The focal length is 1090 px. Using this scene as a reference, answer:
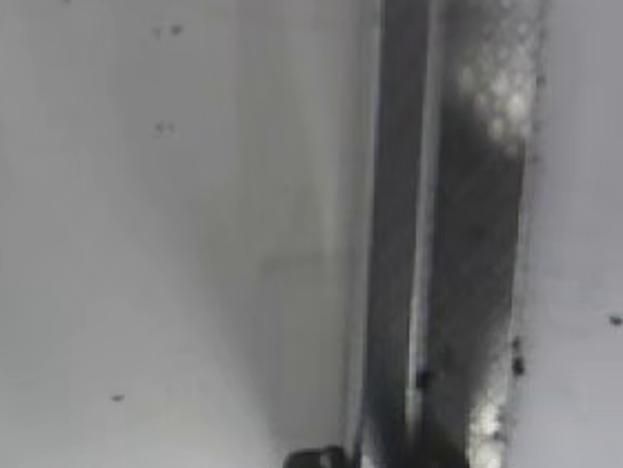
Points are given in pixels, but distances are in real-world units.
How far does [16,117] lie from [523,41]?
5.5 cm

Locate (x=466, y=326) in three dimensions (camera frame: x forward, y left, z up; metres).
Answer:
(0.124, -0.018, -0.010)

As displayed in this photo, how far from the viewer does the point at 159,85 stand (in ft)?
0.392

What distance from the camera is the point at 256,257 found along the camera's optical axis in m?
0.126

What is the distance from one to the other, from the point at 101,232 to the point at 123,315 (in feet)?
0.034

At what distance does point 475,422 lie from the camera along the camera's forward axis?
0.127 metres

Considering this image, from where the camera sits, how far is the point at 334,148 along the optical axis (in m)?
0.121

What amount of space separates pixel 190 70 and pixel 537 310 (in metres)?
0.047

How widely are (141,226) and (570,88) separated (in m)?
0.050

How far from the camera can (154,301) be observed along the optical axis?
12.7 cm

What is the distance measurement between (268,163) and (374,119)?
0.013m

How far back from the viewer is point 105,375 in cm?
13.1

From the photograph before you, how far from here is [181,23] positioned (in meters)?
0.117

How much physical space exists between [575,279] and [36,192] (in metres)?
0.062

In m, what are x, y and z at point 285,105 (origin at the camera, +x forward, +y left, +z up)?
(0.120, 0.003, 0.014)

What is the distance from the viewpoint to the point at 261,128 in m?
0.121

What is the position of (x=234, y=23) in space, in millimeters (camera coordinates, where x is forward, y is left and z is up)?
(117, 8, 22)

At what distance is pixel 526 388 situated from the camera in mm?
127
